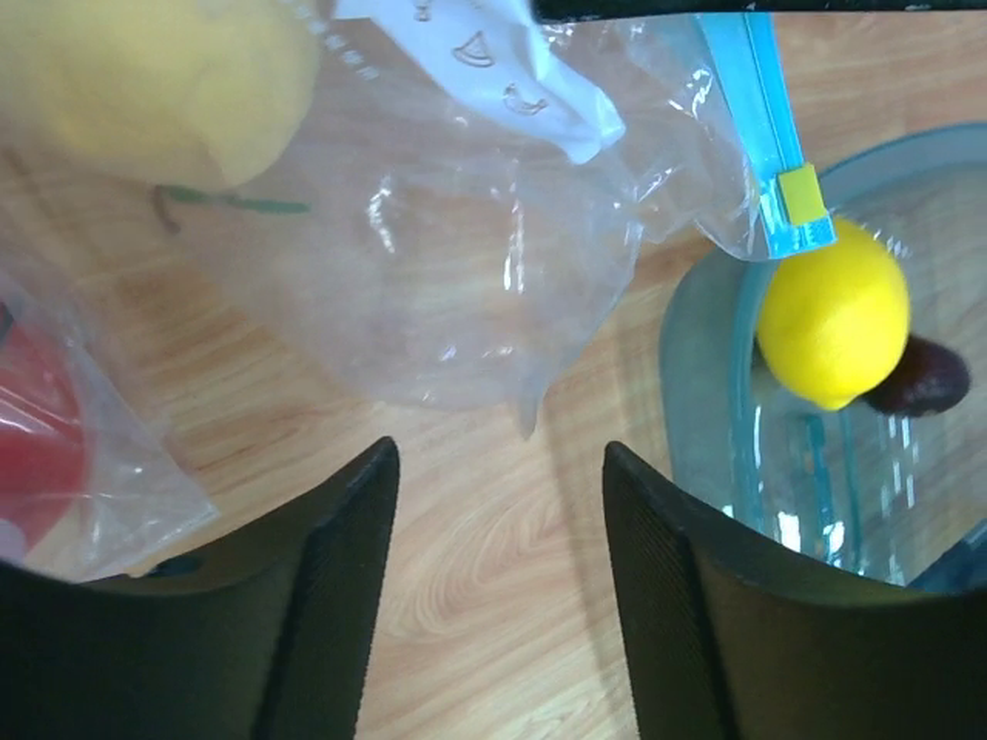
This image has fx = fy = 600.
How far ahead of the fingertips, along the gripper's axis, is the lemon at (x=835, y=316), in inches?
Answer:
4.0in
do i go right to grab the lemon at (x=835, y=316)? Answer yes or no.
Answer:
yes
